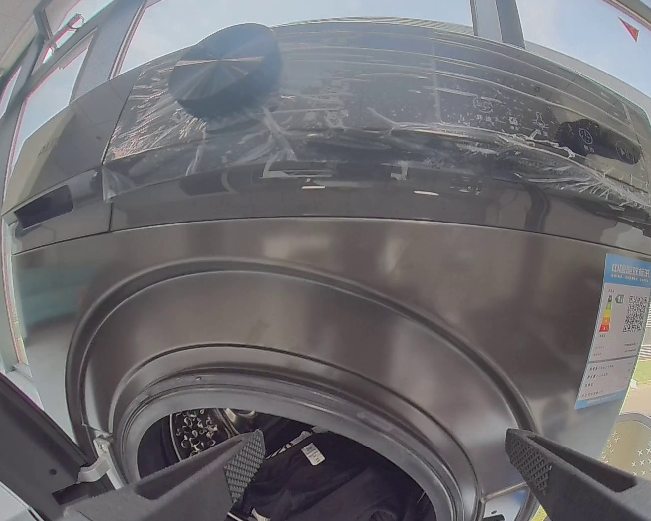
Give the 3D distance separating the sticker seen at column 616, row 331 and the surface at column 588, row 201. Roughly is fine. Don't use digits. Nine centimetres.
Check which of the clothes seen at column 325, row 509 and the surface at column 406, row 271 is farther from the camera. The clothes seen at column 325, row 509.
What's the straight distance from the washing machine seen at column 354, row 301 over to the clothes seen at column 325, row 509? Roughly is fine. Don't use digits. Twenty-four centimetres.
